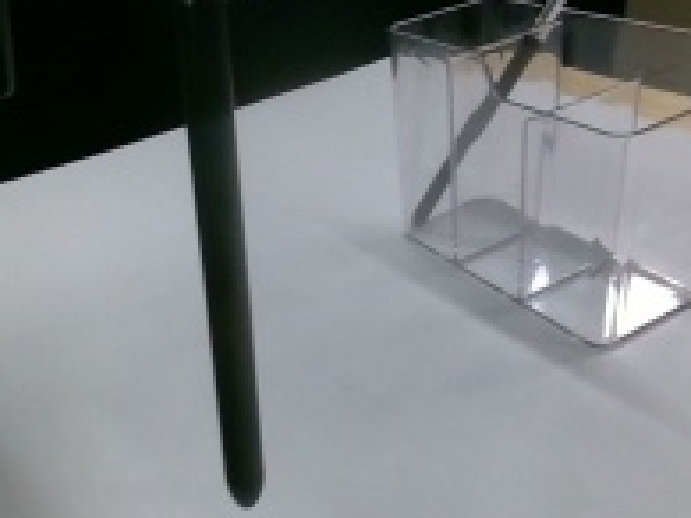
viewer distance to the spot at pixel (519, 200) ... 0.297 m
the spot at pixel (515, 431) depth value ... 0.260 m
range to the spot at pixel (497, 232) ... 0.316 m
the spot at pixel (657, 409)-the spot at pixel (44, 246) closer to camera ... the spot at pixel (657, 409)
